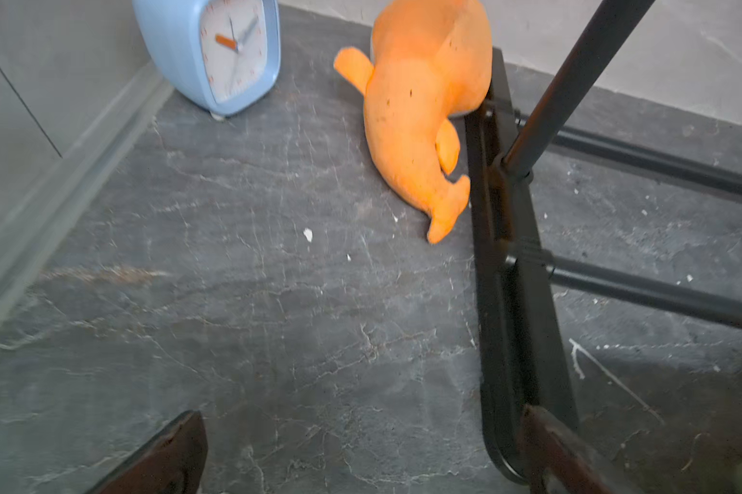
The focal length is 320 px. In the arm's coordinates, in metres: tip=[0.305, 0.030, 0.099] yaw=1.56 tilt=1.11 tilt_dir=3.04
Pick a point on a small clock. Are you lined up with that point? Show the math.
Small clock: pixel (206, 17)
Where the gripper would land if lowered vertically: (334, 461)
Error right in the picture ≈ -0.108 m
Error up in the picture ≈ 0.242 m
Picture right, in the arm's axes = (cos(yaw), sin(yaw)) = (cos(1.56), sin(1.56)) = (0.011, 1.000)
Picture up, in the arm's axes = (-sin(yaw), cos(yaw)) = (-1.000, 0.011)
Move = error right × picture right + error up × picture up = -0.108 × (0.011, 1.000) + 0.242 × (-1.000, 0.011) = (-0.243, -0.105) m
Target = tip + move = (0.305, 0.030) + (-0.243, -0.105) = (0.062, -0.075) m
Distance to move = √((-0.243)² + (-0.105)²) = 0.265 m
Lined up (within 0.02 m)? 0.265 ≥ 0.02, so no
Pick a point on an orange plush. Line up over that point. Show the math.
Orange plush: pixel (427, 79)
Where the gripper would land if lowered vertically: (334, 461)
Error right in the picture ≈ 0.057 m
Error up in the picture ≈ 0.232 m
Picture right, in the arm's axes = (cos(yaw), sin(yaw)) = (cos(1.56), sin(1.56)) = (0.011, 1.000)
Picture up, in the arm's axes = (-sin(yaw), cos(yaw)) = (-1.000, 0.011)
Move = error right × picture right + error up × picture up = 0.057 × (0.011, 1.000) + 0.232 × (-1.000, 0.011) = (-0.231, 0.060) m
Target = tip + move = (0.305, 0.030) + (-0.231, 0.060) = (0.074, 0.090) m
Distance to move = √((-0.231)² + 0.060²) = 0.239 m
Lined up before the move (within 0.02 m)? 0.239 ≥ 0.02, so no
